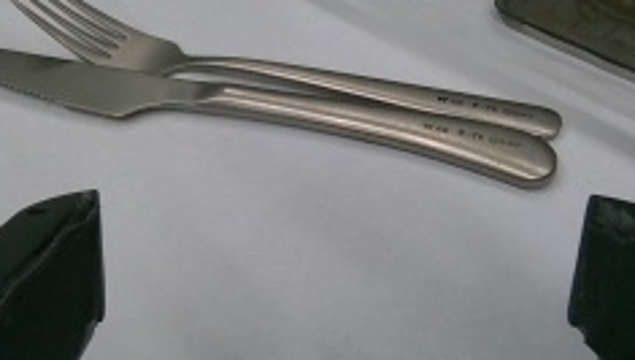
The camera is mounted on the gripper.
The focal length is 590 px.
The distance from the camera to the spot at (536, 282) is 15.3 cm.
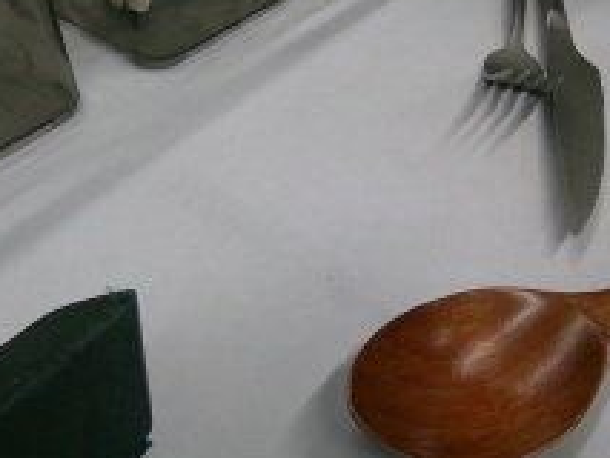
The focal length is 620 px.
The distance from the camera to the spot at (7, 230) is 17.8 cm.
